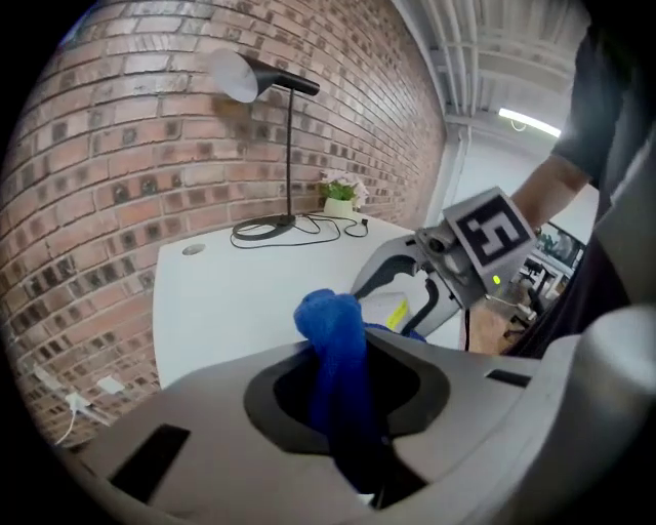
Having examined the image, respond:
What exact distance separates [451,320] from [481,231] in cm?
17.2

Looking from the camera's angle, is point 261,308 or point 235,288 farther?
point 235,288

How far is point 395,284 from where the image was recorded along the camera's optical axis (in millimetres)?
293

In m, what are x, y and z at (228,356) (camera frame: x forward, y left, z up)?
(0.127, 0.120, -0.107)

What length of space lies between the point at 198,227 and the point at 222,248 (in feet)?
0.478

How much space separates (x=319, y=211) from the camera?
0.701 m

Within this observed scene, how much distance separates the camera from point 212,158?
0.980 feet

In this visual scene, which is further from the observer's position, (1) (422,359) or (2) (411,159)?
(2) (411,159)

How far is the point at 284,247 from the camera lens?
1.174 ft

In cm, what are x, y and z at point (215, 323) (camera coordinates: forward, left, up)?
(15.6, 15.9, -8.6)

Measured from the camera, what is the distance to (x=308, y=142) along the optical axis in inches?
19.45

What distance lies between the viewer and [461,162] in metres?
2.299

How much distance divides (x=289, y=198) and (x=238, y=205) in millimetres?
164

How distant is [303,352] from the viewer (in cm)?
7.9

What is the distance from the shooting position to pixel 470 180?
2329 millimetres

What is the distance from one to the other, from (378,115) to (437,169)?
261.8cm

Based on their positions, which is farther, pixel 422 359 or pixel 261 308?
pixel 261 308
